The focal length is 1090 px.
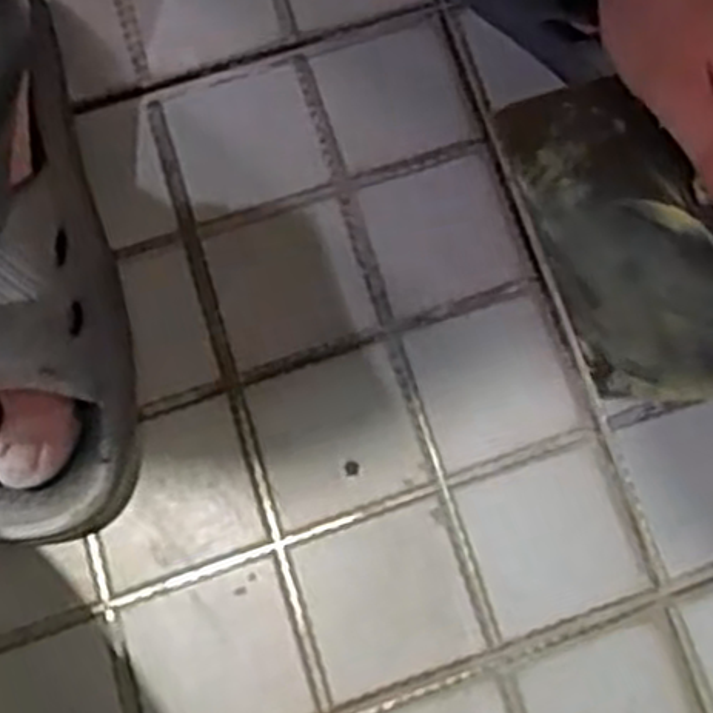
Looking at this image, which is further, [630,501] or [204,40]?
[204,40]

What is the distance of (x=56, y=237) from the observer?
1.611 feet

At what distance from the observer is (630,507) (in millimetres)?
481

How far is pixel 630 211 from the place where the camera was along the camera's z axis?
14.89 inches

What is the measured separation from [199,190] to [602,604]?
0.266m

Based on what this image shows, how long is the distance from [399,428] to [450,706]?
0.119 metres

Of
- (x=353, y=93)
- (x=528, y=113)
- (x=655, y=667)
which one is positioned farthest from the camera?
(x=353, y=93)

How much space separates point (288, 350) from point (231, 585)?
104 mm

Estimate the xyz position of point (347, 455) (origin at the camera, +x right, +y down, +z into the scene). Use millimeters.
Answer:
(-3, 43, 495)

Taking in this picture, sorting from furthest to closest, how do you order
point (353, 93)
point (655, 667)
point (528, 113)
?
point (353, 93)
point (655, 667)
point (528, 113)

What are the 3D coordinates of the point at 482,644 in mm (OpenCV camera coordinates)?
(55, 123, 477)

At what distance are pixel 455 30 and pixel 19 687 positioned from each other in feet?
1.158

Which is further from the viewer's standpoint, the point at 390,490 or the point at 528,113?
the point at 390,490

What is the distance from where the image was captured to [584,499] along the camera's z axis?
48.2cm

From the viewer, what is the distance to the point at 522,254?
0.503 meters

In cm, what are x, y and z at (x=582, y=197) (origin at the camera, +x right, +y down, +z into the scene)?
(8.1, -5.7, 38.0)

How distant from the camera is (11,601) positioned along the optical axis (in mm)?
496

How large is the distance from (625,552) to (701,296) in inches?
5.86

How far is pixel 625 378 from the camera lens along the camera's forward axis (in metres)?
0.365

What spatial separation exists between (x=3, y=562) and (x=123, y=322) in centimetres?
11.2

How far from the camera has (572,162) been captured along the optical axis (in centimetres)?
37.7

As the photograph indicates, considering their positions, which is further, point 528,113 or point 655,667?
point 655,667

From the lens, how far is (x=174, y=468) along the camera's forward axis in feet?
1.643
